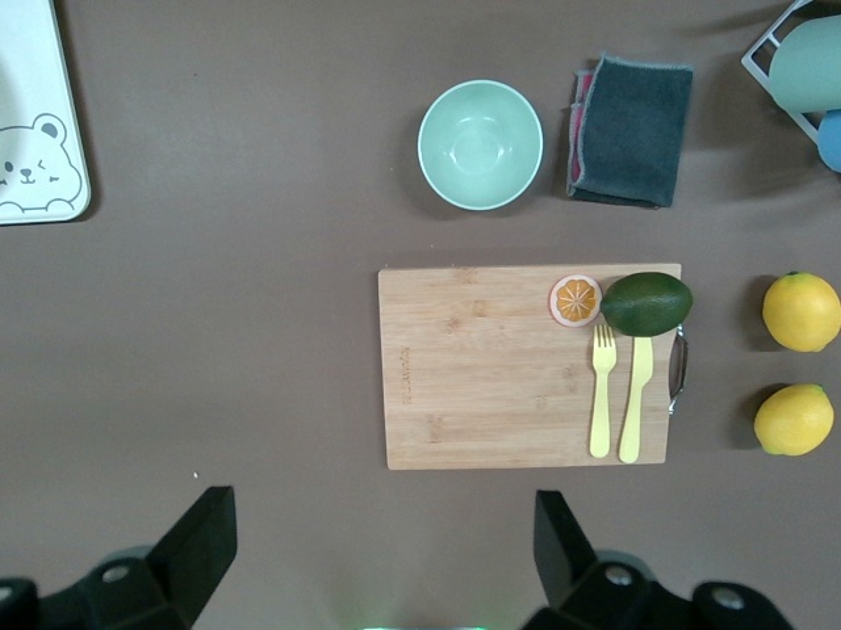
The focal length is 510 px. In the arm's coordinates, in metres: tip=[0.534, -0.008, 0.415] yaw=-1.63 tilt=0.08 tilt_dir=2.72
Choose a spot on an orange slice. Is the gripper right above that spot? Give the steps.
Orange slice: at (576, 299)
Going straight down, the gripper lands at: (419, 303)
Offset right in the picture: about 0.169 m
Offset up in the picture: about 0.003 m
Picture right, in the arm's axes = (cos(yaw), sin(yaw)) = (cos(-1.63), sin(-1.63)) = (-0.059, -0.998)
Picture up, in the arm's axes = (-sin(yaw), cos(yaw)) = (0.998, -0.059)
Move = offset right * picture right + offset up * picture up = 0.169 * (-0.059, -0.998) + 0.003 * (0.998, -0.059) = (-0.007, -0.169) m
Goal = tip + move = (0.534, -0.008) + (-0.007, -0.169) = (0.527, -0.177) m
Length of the move = sqrt((-0.007)^2 + (-0.169)^2) = 0.169 m
Lined up (within 0.02 m)? 0.169 >= 0.02, so no
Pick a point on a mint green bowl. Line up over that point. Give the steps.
Mint green bowl: at (478, 145)
Going straight down, the gripper lands at: (419, 303)
Offset right in the picture: about 0.063 m
Offset up in the picture: about 0.166 m
Picture right, in the arm's axes = (cos(yaw), sin(yaw)) = (cos(-1.63), sin(-1.63)) = (-0.059, -0.998)
Picture up, in the arm's axes = (-sin(yaw), cos(yaw)) = (0.998, -0.059)
Move = offset right * picture right + offset up * picture up = 0.063 * (-0.059, -0.998) + 0.166 * (0.998, -0.059) = (0.162, -0.073) m
Goal = tip + move = (0.534, -0.008) + (0.162, -0.073) = (0.696, -0.081) m
Length of the move = sqrt(0.162^2 + (-0.073)^2) = 0.178 m
Lined up already (within 0.02 m)? 0.178 >= 0.02, so no
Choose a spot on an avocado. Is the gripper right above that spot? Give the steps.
Avocado: at (647, 303)
Going straight down, the gripper lands at: (419, 303)
Offset right in the picture: about 0.223 m
Offset up in the picture: about 0.007 m
Picture right, in the arm's axes = (cos(yaw), sin(yaw)) = (cos(-1.63), sin(-1.63)) = (-0.059, -0.998)
Picture up, in the arm's axes = (-sin(yaw), cos(yaw)) = (0.998, -0.059)
Move = offset right * picture right + offset up * picture up = 0.223 * (-0.059, -0.998) + 0.007 * (0.998, -0.059) = (-0.006, -0.223) m
Goal = tip + move = (0.534, -0.008) + (-0.006, -0.223) = (0.528, -0.231) m
Length of the move = sqrt((-0.006)^2 + (-0.223)^2) = 0.223 m
Lined up (within 0.02 m)? 0.223 >= 0.02, so no
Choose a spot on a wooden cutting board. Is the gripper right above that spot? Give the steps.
Wooden cutting board: at (486, 369)
Going straight down, the gripper lands at: (419, 303)
Offset right in the picture: about 0.074 m
Offset up in the picture: about -0.077 m
Picture right, in the arm's axes = (cos(yaw), sin(yaw)) = (cos(-1.63), sin(-1.63)) = (-0.059, -0.998)
Picture up, in the arm's axes = (-sin(yaw), cos(yaw)) = (0.998, -0.059)
Move = offset right * picture right + offset up * picture up = 0.074 * (-0.059, -0.998) + (-0.077) * (0.998, -0.059) = (-0.081, -0.069) m
Goal = tip + move = (0.534, -0.008) + (-0.081, -0.069) = (0.453, -0.077) m
Length of the move = sqrt((-0.081)^2 + (-0.069)^2) = 0.106 m
Lined up (within 0.02 m)? 0.106 >= 0.02, so no
